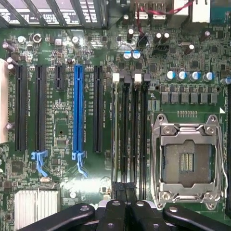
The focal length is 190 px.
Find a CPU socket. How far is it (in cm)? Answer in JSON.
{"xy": [187, 161], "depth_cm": 20.4}
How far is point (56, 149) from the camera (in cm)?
20.6
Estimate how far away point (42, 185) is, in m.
0.205
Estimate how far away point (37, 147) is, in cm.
19.9
